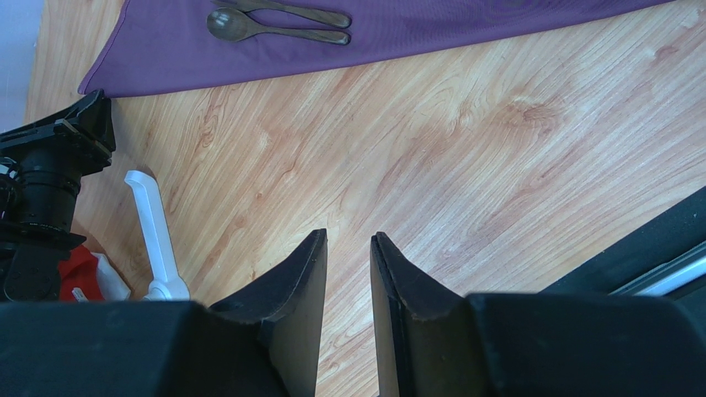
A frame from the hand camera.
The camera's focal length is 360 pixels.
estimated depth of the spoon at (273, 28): 34.7 centimetres
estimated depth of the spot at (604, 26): 24.2 centimetres
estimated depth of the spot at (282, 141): 38.3 centimetres
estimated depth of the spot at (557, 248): 28.9 centimetres
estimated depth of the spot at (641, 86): 24.1 centimetres
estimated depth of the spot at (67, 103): 54.0 centimetres
